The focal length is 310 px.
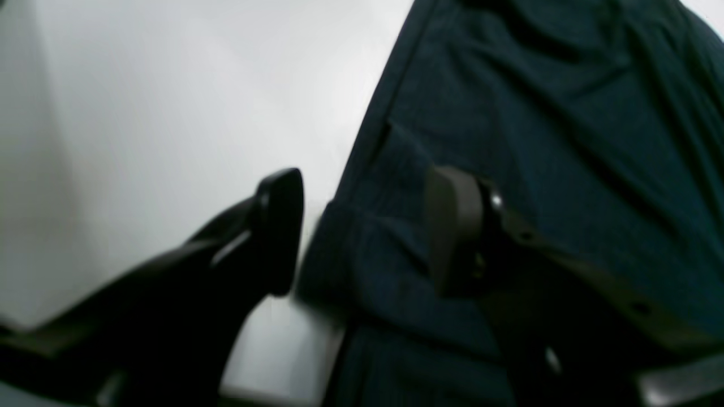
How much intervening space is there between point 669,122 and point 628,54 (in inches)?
2.83

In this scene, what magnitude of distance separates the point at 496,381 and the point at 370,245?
0.118 metres

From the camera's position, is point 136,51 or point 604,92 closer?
point 136,51

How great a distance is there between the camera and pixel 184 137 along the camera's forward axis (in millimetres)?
179

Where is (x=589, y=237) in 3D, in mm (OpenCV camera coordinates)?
(166, 23, 230)

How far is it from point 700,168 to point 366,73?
1.022ft

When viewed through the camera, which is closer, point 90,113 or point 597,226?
point 90,113

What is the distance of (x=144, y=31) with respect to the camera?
18.3cm

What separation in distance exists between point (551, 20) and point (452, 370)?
0.952ft

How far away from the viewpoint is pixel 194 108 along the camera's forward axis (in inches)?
7.20

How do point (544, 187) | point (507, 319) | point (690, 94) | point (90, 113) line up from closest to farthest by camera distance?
1. point (507, 319)
2. point (90, 113)
3. point (544, 187)
4. point (690, 94)

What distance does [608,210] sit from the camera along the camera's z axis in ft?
0.783

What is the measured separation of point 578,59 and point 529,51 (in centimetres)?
5.0

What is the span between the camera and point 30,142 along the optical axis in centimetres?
16.2

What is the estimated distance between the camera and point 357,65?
212 millimetres

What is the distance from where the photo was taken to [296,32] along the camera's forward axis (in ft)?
0.674

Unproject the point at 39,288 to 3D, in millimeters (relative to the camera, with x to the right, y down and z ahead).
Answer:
(-168, 42, 154)

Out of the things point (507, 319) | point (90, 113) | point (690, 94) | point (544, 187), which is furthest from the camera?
point (690, 94)

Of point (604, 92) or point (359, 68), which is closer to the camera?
point (359, 68)

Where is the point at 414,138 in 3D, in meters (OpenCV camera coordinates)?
(0.032, -0.047, 0.212)

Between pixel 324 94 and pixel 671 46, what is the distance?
0.345 meters

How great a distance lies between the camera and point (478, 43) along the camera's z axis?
9.41 inches

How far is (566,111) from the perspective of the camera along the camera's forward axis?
0.246 meters
